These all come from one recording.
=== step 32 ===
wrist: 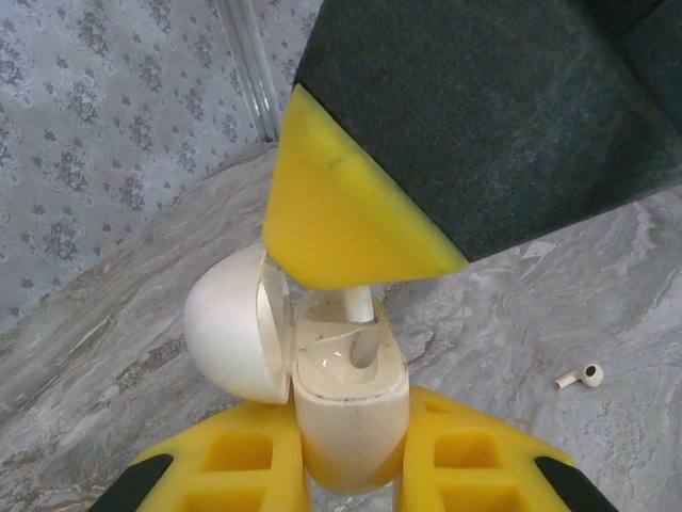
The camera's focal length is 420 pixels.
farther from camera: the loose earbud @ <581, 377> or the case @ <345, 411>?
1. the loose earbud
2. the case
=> 1
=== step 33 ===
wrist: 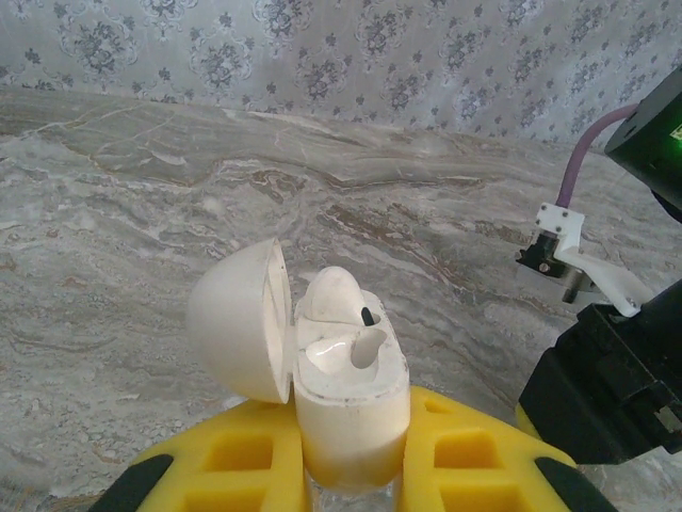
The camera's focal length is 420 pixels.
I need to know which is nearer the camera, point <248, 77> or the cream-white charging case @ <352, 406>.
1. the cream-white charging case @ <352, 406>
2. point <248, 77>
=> 1
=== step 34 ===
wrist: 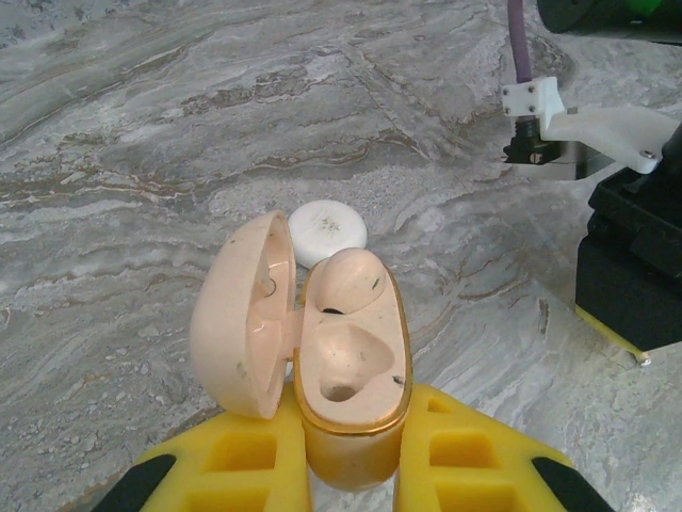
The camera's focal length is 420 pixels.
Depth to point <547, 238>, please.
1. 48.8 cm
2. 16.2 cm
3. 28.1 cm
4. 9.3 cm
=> 3
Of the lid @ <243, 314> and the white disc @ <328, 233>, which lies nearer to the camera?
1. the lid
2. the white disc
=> 1
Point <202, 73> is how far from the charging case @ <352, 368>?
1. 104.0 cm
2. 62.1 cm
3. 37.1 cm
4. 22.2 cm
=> 3
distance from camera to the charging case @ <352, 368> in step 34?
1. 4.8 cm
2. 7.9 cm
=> 2
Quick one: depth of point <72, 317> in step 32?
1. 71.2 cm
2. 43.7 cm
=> 2
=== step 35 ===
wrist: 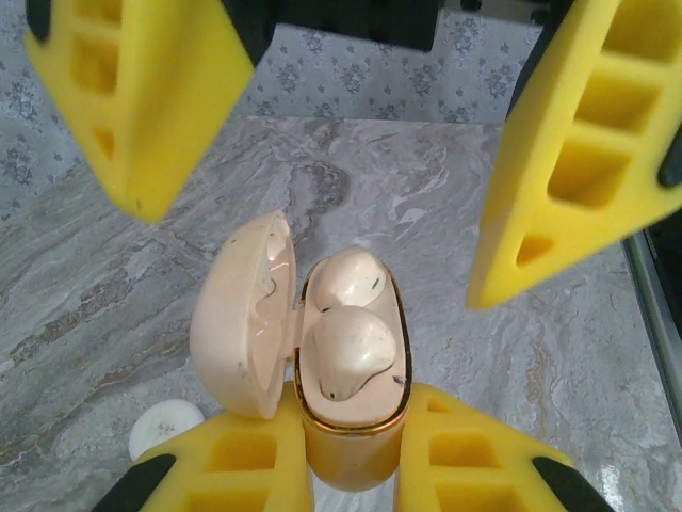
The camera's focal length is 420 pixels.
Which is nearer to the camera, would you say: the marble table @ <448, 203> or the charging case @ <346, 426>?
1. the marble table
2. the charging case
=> 2
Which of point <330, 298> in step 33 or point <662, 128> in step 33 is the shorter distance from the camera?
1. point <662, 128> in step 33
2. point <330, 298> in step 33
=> 2
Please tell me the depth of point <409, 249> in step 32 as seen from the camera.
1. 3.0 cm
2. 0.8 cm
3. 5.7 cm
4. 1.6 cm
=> 3
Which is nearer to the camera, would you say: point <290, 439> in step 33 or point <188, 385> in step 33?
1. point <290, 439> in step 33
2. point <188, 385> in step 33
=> 1
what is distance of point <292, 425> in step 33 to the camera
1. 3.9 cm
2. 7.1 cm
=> 2
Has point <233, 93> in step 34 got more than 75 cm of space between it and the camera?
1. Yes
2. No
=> 2
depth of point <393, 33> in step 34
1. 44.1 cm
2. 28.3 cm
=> 1
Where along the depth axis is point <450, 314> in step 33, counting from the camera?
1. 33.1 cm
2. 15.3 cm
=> 1
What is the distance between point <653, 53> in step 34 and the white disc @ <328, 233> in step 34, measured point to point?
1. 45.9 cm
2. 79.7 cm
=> 1
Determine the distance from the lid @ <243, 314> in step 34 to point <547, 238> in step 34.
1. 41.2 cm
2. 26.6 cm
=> 2
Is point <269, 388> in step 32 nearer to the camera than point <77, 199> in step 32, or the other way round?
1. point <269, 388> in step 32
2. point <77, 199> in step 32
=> 1
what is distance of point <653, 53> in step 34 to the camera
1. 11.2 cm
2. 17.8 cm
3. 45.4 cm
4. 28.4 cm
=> 3
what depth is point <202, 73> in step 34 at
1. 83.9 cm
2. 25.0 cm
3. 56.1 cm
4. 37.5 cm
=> 4
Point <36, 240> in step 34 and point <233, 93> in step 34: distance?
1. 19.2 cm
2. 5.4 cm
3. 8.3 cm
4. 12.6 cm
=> 1
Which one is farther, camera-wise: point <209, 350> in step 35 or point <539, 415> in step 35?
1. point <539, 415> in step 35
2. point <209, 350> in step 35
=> 1
